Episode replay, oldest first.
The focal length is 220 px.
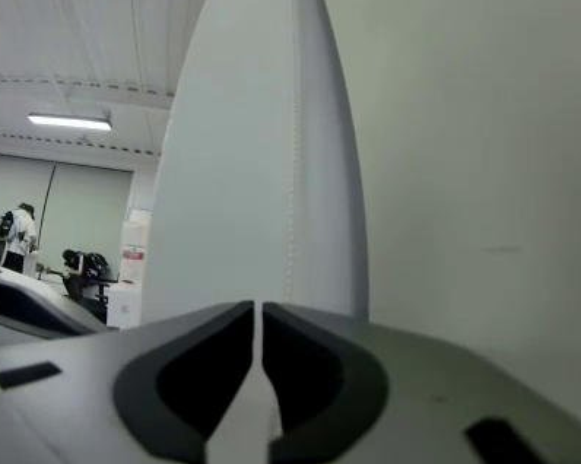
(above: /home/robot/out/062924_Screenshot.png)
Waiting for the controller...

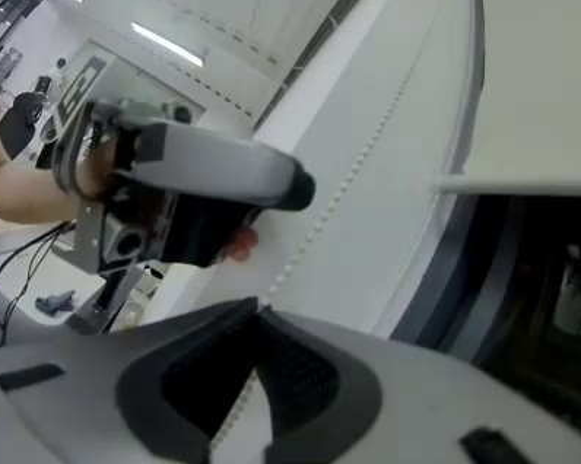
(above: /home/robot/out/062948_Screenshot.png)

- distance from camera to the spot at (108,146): 0.09 m
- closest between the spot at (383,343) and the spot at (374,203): The spot at (383,343)
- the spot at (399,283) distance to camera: 0.26 m
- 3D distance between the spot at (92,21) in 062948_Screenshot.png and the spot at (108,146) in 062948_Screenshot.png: 5.66 m
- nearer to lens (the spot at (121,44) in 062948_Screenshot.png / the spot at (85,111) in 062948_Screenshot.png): The spot at (85,111) in 062948_Screenshot.png
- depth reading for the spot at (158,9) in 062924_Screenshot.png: 0.87 m
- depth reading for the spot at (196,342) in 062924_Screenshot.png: 0.07 m
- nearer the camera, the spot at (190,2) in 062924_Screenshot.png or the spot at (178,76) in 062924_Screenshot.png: The spot at (190,2) in 062924_Screenshot.png
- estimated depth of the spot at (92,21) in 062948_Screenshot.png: 1.95 m
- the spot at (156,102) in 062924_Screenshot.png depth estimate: 1.81 m
